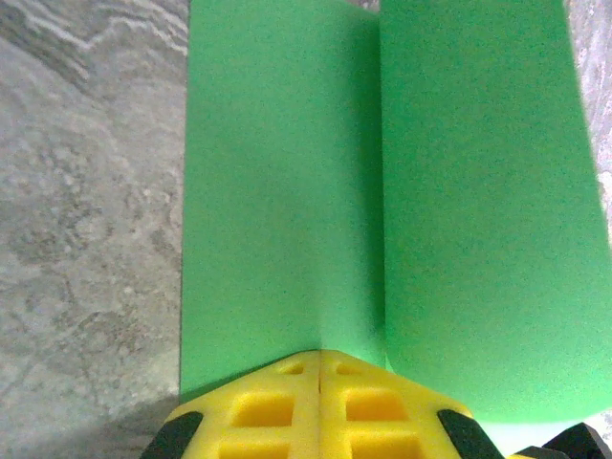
please estimate depth for the spot at (258, 182) Answer: From the lens, the spot at (258, 182) is about 6.7 cm away.
The spot at (339, 246) is how far from the spot at (360, 322)? Answer: Measured in 3D, the distance from the spot at (360, 322) to the spot at (339, 246) is 2.3 cm.
depth from camera for the spot at (509, 169) Answer: The distance between the camera and the spot at (509, 169) comes out to 6.1 cm.
Please tell me the depth of the spot at (116, 316) as seen from the camera. Answer: From the lens, the spot at (116, 316) is about 6.0 cm away.
What is the depth value of the spot at (360, 322)? Answer: Judging by eye, the spot at (360, 322) is 9.5 cm from the camera.
How much further away from here is the spot at (339, 246) than the spot at (542, 157)? Answer: The offset in depth of the spot at (339, 246) relative to the spot at (542, 157) is 2.7 cm.
